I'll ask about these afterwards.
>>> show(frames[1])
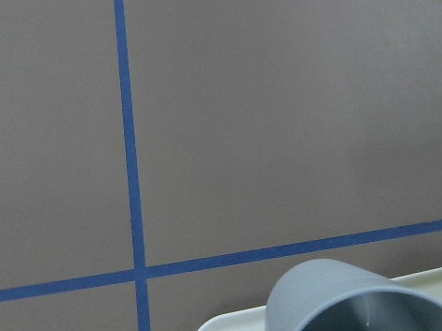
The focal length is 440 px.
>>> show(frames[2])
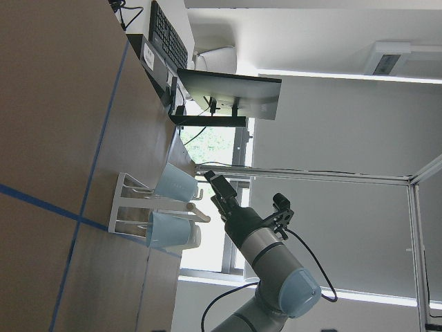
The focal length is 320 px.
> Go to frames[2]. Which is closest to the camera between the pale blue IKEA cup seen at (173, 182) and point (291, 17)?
pale blue IKEA cup seen at (173, 182)
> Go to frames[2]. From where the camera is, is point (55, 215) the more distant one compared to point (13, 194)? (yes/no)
yes
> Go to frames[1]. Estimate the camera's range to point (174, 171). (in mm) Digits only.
412
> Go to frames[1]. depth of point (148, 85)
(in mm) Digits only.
439
